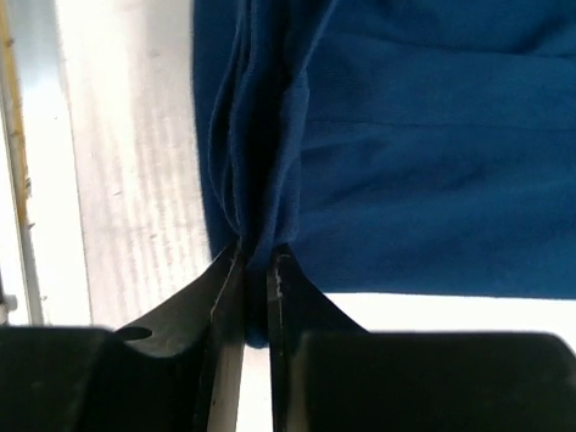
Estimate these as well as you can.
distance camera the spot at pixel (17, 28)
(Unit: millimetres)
193
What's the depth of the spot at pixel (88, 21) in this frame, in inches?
7
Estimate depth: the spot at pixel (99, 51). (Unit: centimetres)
18
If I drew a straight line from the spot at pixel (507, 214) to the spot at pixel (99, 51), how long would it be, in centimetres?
17
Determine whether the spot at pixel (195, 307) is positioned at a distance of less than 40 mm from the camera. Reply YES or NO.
NO
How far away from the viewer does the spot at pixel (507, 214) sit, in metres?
0.18
